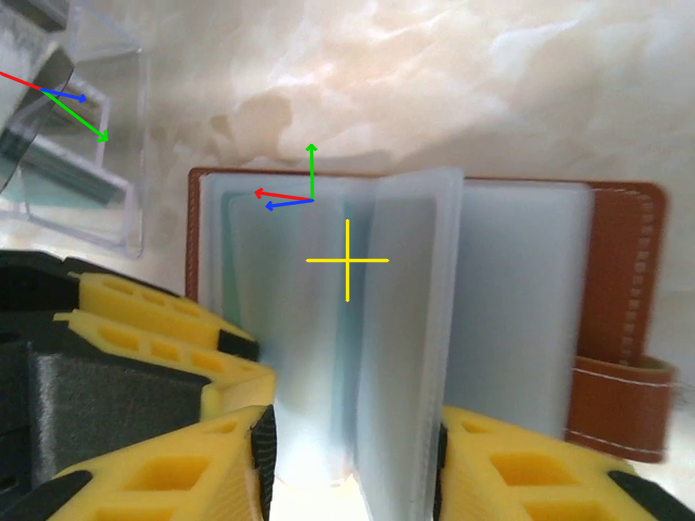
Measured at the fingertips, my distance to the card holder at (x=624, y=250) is 8 centimeters.
